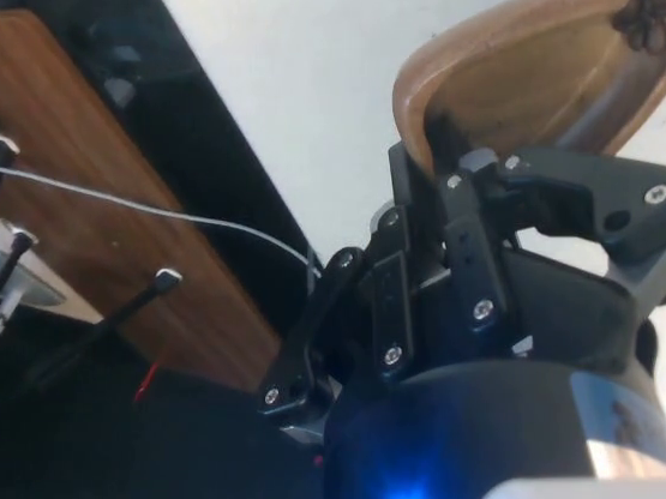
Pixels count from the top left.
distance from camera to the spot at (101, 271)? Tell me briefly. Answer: The depth of the spot at (101, 271) is 108.1 centimetres.
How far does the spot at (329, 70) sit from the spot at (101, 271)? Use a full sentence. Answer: The real-world distance between the spot at (101, 271) and the spot at (329, 70) is approximately 70.6 centimetres.
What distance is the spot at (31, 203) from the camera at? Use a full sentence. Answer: The spot at (31, 203) lies at roughly 97.0 centimetres from the camera.
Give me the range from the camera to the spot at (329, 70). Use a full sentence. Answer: From where the picture was taken, the spot at (329, 70) is about 48.0 centimetres away.
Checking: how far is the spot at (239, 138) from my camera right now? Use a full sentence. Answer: The estimated depth of the spot at (239, 138) from the camera is 59.1 centimetres.
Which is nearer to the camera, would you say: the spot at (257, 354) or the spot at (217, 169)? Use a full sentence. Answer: Between the spot at (257, 354) and the spot at (217, 169), the lens is nearest to the spot at (217, 169).
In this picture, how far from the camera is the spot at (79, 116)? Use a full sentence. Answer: The range from the camera to the spot at (79, 116) is 73.0 centimetres.
